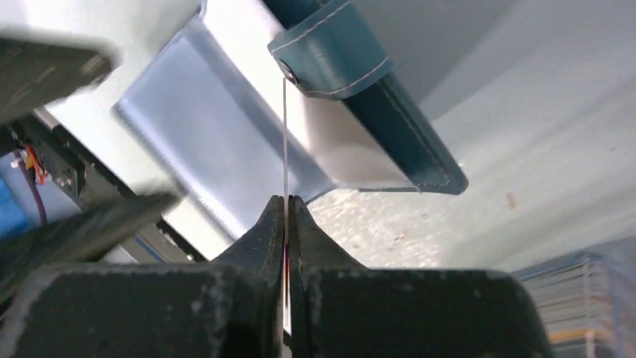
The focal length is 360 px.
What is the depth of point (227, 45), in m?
0.14
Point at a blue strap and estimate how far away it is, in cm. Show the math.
Pixel: (350, 64)
Edge pixels: (305, 19), (355, 93)
Apparent size = √((355 − 305)² + (93 − 19)²) = 89 px
True size ≈ 2.1 cm
Depth = focal length × true size / apparent size = 360 × 2.1 / 89 = 8.5 cm
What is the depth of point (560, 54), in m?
0.10
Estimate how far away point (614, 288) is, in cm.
12.4
